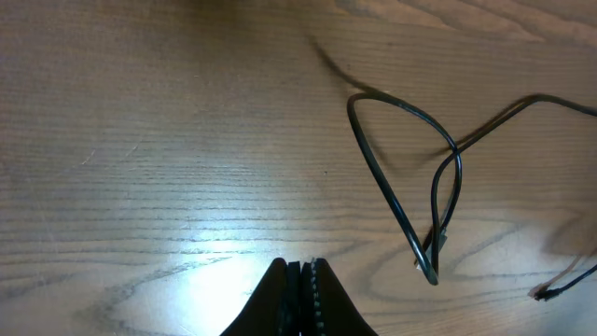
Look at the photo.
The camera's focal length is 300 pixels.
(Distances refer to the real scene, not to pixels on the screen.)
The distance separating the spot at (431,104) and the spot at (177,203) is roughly 21.7 cm.
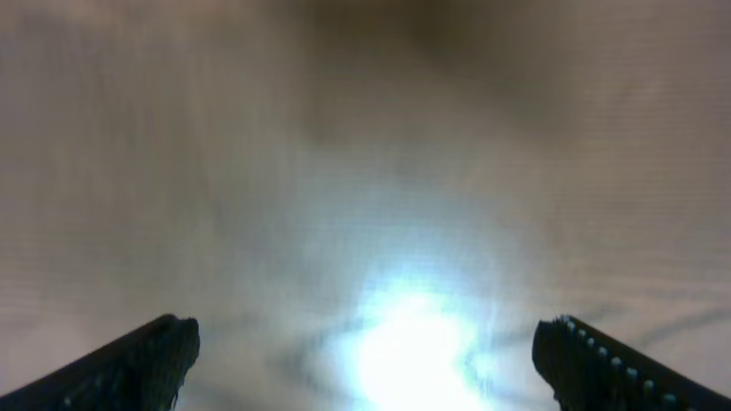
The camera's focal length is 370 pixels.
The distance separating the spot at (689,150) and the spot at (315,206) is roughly 21.3 cm.
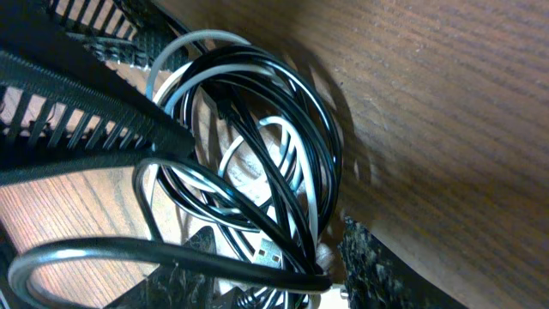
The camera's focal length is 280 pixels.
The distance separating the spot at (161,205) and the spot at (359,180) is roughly 11.7 cm.
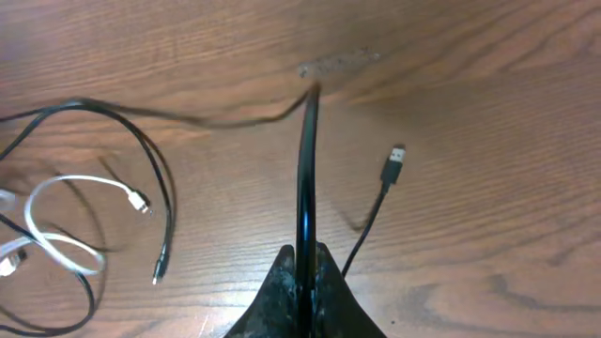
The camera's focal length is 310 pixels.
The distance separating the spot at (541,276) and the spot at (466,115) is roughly 15.6 cm.
